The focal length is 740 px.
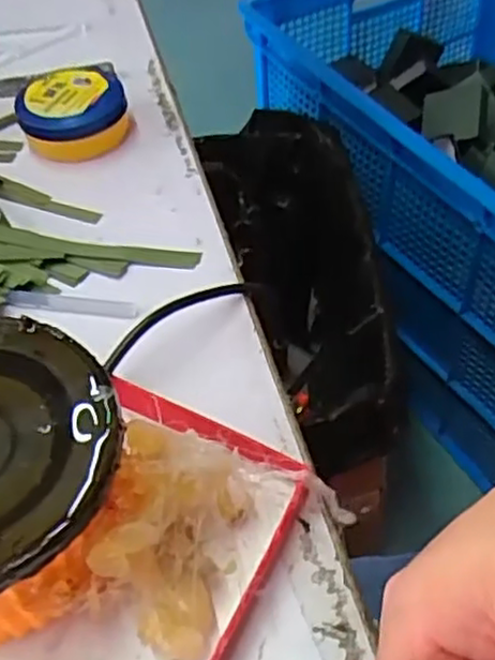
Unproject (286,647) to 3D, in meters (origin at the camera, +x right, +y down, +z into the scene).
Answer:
(0.016, 0.127, 0.291)

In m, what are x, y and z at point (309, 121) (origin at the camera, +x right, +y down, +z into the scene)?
(0.085, -0.284, 1.013)

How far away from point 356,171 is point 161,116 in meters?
0.527

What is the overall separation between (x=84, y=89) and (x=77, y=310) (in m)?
0.174

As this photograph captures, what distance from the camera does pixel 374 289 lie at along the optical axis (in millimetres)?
803

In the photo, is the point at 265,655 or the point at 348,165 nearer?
the point at 265,655

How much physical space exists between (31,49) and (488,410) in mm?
732

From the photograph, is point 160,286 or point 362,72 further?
point 362,72

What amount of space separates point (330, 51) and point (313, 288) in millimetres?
474

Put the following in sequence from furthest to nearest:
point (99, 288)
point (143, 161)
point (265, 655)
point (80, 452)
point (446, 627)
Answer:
1. point (143, 161)
2. point (99, 288)
3. point (265, 655)
4. point (80, 452)
5. point (446, 627)

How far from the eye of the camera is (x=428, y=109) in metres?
1.163

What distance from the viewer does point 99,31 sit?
25.35 inches

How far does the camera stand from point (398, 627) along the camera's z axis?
0.206 m

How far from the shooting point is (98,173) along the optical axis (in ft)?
1.639

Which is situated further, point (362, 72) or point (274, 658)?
point (362, 72)

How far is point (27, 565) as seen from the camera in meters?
0.239

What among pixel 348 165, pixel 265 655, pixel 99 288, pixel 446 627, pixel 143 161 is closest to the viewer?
pixel 446 627

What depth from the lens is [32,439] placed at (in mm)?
272

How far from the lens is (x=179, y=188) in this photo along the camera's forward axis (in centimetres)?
48.4

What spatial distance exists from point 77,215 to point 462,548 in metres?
0.339

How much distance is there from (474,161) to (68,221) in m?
0.787

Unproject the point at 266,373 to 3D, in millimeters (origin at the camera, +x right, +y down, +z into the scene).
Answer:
(10, 23, 382)

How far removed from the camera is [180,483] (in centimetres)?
28.4
